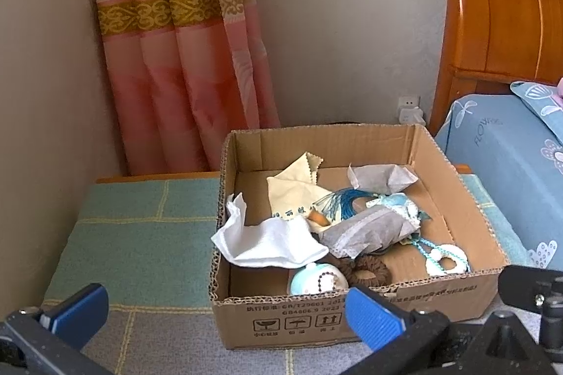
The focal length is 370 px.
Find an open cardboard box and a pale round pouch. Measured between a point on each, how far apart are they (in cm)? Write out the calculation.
Open cardboard box: pixel (305, 322), depth ≈ 26.2 cm
Pale round pouch: pixel (317, 279), depth ≈ 27.2 cm
Difference in the image plane ≈ 3.4 cm
Depth difference = 27.2 − 26.2 = 1.0 cm
Total distance = √(difference in the image plane² + depth difference²) = √(3.4² + 1.0²) = 3.5 cm
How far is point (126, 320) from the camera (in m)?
0.325
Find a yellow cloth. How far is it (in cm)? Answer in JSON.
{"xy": [293, 185], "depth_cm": 41.3}
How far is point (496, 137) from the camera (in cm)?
71.7
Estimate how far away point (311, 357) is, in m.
0.283
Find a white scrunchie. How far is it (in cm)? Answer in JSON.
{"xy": [448, 259], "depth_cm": 30.7}
